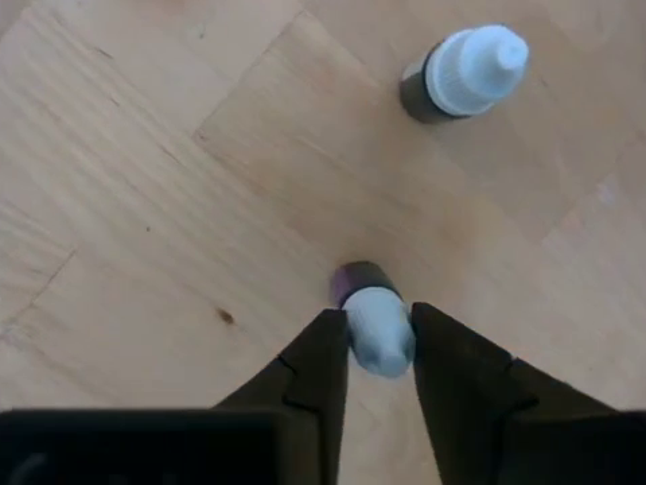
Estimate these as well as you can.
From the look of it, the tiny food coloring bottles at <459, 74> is 8.7 centimetres from the camera.
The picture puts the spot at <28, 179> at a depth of 12.3 centimetres.
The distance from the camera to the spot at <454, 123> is 12.6 centimetres.
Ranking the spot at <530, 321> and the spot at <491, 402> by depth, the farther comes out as the spot at <530, 321>.
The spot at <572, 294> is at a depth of 13.9 centimetres.
